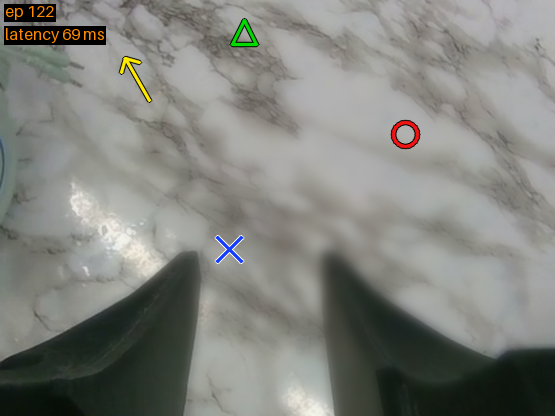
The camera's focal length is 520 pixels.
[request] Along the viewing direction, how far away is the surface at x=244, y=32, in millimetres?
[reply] 448 millimeters.
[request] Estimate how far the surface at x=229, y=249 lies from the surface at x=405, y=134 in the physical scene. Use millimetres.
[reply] 178 millimeters.
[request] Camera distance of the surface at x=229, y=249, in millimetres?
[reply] 379 millimeters.
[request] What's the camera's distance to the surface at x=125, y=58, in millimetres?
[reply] 424 millimeters.
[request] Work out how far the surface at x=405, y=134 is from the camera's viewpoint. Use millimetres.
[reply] 431 millimeters.
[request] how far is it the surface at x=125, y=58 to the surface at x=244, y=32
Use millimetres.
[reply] 105 millimeters.
